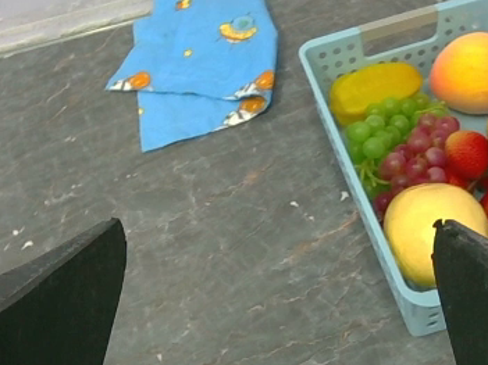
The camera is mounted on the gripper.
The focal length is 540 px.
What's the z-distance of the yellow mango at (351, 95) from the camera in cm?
52.6 centimeters

